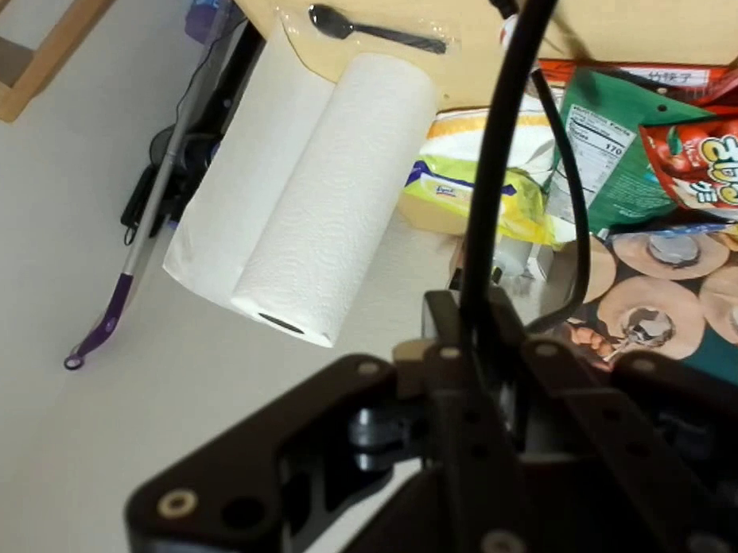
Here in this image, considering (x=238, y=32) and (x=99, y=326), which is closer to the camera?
(x=99, y=326)

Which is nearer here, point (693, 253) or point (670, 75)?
point (670, 75)

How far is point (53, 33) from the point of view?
0.999 meters

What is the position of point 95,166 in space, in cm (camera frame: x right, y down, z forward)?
(-55.1, -22.2, 117.1)

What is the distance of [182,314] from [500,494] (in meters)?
1.124

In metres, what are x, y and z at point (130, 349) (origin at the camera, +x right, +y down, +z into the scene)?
(-0.473, 0.146, 1.154)

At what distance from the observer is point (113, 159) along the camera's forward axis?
119.5 centimetres

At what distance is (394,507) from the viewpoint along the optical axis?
0.287ft

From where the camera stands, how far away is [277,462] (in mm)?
94

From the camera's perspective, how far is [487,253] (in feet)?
0.509

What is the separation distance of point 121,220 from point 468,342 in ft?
4.059

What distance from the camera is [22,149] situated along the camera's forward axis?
1058mm

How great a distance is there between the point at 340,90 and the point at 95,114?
2.557 ft

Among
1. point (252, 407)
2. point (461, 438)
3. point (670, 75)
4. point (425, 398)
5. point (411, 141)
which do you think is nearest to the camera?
point (461, 438)

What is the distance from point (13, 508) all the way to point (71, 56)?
86.3cm

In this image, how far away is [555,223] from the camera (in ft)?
2.125

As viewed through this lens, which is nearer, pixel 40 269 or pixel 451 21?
pixel 451 21

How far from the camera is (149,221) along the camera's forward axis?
118.4 cm

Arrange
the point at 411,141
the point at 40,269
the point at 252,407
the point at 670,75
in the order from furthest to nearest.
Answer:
the point at 40,269
the point at 252,407
the point at 411,141
the point at 670,75

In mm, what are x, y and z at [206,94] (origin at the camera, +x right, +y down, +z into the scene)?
(-350, -392, 1249)

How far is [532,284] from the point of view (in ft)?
2.710

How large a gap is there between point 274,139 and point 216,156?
80 millimetres

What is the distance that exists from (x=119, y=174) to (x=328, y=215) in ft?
2.823
